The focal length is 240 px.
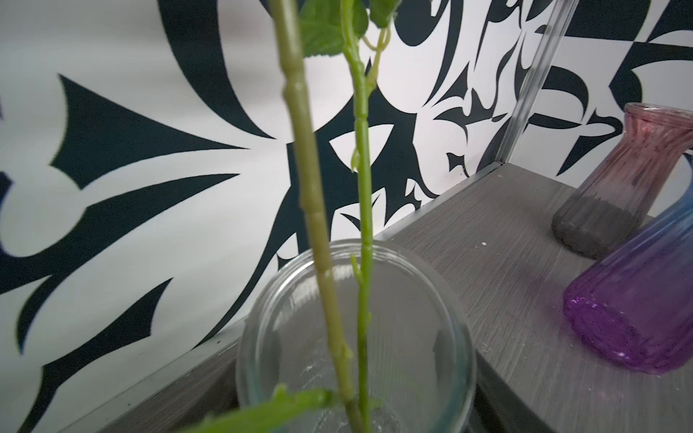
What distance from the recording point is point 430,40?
341 millimetres

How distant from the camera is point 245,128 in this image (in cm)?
22.2

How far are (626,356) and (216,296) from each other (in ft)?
1.484

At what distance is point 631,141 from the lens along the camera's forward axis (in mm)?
344

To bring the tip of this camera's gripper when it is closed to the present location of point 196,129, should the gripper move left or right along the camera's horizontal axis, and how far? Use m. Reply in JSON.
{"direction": "left", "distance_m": 0.129}

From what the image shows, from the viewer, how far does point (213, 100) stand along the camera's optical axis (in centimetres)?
19.7

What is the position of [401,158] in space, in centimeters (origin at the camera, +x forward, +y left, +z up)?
(41.0, -7.8, 7.7)

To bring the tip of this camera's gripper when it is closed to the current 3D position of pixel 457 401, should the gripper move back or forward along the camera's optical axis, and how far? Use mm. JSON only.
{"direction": "back", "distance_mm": 31}

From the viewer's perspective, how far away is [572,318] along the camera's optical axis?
30.0 cm

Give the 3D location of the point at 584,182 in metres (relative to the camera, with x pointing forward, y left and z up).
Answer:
(0.408, -0.387, 0.038)

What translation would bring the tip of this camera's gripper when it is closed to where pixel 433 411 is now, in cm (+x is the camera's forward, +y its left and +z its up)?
(-1.8, -2.5, -0.9)

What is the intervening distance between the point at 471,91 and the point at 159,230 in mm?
540

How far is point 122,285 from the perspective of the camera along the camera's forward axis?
0.676 feet

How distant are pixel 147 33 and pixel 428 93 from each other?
350mm

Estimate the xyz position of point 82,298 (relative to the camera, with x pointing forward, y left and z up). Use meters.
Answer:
(0.191, 0.215, -0.067)

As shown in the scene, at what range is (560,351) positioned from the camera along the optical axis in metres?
0.281

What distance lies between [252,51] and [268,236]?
0.177 metres

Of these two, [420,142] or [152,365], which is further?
[420,142]

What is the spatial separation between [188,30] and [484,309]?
40.3 centimetres

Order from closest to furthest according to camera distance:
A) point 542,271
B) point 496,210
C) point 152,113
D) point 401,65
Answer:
1. point 152,113
2. point 401,65
3. point 542,271
4. point 496,210

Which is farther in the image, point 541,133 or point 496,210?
point 541,133

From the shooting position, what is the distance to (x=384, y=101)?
330 millimetres

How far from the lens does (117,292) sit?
205 mm

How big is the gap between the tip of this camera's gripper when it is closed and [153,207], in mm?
202

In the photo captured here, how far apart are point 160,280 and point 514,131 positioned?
33.75 inches

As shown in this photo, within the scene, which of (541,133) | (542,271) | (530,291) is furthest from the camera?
(541,133)
